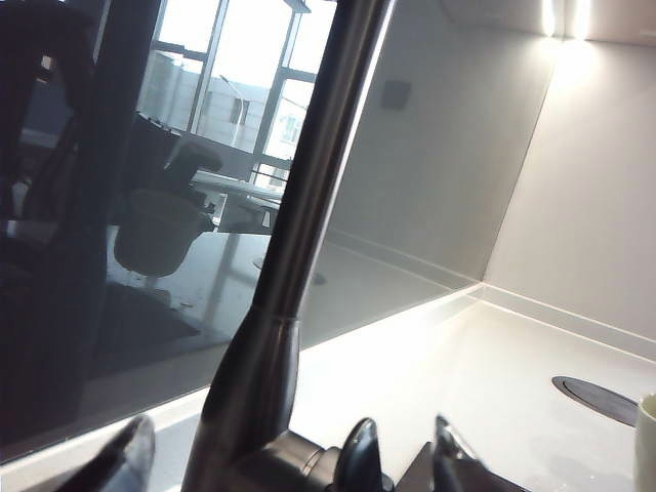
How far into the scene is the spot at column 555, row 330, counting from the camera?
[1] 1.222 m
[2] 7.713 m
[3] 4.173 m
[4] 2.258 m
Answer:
1
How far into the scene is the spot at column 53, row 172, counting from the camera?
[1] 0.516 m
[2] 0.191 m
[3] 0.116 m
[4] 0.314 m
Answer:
2
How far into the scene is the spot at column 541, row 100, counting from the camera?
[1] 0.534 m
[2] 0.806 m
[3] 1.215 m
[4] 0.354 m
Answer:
3
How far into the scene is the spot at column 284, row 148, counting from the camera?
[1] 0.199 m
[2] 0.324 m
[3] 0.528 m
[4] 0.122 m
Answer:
2
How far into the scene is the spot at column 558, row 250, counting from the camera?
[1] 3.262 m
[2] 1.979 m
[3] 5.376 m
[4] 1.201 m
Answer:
4
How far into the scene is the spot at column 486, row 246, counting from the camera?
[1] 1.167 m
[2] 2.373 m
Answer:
1
